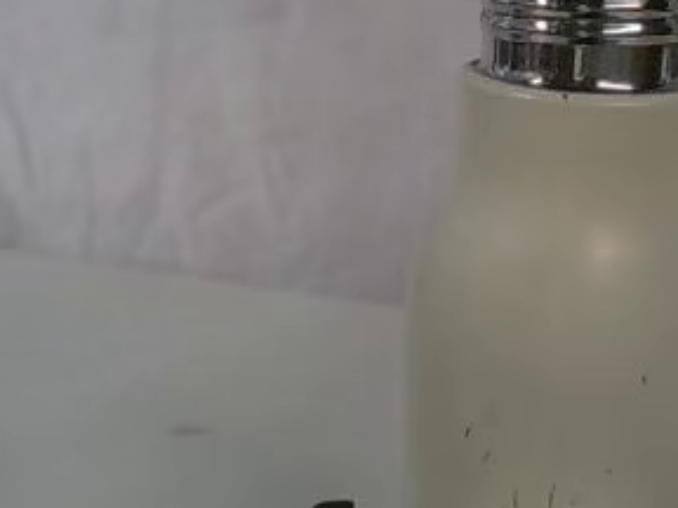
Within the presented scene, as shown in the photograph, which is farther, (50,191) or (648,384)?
(50,191)

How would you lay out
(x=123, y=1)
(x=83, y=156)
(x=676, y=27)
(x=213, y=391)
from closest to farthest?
1. (x=676, y=27)
2. (x=213, y=391)
3. (x=123, y=1)
4. (x=83, y=156)

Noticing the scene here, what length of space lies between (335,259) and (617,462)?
1.618ft

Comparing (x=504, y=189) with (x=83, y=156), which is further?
(x=83, y=156)

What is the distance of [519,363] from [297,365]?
1.195ft

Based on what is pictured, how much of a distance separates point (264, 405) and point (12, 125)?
1.152 feet

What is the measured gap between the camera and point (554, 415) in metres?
0.152

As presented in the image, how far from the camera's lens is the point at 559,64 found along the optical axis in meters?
0.149

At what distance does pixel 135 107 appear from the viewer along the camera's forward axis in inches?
26.12

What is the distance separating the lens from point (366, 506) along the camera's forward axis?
1.260ft

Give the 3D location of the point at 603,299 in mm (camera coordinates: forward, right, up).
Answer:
(146, 43, -8)

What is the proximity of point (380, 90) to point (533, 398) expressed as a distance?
453 mm

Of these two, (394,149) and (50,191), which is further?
(50,191)

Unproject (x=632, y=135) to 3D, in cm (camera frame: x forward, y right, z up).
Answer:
(14.4, 4.7, 1.9)

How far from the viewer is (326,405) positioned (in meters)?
0.466

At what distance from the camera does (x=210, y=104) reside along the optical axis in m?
0.639

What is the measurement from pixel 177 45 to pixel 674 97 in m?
0.521

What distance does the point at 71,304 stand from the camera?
0.606 m

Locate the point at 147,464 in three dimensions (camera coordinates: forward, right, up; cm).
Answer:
(42.5, -8.1, -9.1)

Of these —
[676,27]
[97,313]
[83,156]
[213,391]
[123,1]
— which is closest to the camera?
[676,27]

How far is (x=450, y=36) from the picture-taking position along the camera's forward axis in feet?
1.826

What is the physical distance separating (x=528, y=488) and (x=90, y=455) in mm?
315

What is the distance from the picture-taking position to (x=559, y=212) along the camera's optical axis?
0.148 m
